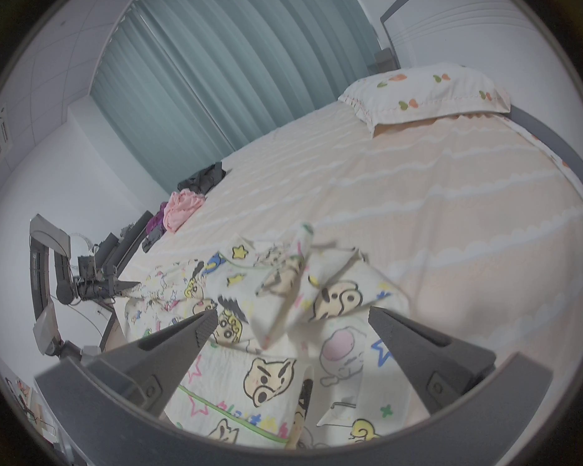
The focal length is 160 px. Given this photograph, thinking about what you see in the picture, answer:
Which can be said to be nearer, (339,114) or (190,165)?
(339,114)

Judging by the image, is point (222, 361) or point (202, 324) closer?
point (202, 324)

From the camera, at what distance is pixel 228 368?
0.105 metres

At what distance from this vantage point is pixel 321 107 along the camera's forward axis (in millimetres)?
1141

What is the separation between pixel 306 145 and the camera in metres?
0.447

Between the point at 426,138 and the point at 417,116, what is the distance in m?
0.074

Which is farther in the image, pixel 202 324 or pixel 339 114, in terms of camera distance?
pixel 339 114

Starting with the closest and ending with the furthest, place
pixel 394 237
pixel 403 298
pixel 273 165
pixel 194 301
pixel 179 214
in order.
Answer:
pixel 403 298 < pixel 394 237 < pixel 194 301 < pixel 273 165 < pixel 179 214

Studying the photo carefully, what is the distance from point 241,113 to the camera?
1.262 metres

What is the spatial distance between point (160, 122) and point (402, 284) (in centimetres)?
246.4

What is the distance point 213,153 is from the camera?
5.299 feet

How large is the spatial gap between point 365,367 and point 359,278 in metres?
0.062

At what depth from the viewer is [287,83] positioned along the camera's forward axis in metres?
1.025

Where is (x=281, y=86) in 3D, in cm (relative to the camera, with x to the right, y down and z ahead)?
(-8.1, -121.9, 104.5)

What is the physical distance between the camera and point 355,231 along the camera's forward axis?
167 millimetres

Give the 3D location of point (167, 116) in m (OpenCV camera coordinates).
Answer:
(-1.421, -1.333, 1.288)

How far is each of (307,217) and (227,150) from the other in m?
1.763

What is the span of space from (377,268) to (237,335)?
0.153 m

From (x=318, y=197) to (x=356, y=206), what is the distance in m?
0.065

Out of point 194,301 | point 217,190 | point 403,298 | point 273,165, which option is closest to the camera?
point 403,298

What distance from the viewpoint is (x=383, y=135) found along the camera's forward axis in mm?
277

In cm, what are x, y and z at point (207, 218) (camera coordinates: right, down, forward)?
(-23.9, -4.0, 42.9)

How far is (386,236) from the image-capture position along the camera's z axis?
0.148 metres
